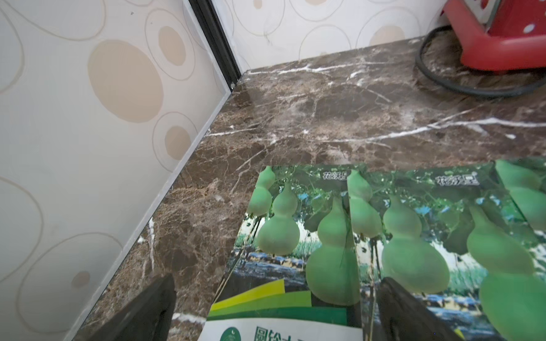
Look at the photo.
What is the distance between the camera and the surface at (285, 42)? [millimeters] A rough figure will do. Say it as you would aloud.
Four hundred twenty-six millimetres
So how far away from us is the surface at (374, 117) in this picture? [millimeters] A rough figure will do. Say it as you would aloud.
Two hundred forty-seven millimetres
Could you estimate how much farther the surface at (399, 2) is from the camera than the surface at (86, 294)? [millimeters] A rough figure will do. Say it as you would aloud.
Seventy-six millimetres
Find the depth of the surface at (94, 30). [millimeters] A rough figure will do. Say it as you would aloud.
Two hundred sixty-four millimetres
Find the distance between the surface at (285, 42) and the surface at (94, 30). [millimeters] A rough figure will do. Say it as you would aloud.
Three hundred nine millimetres
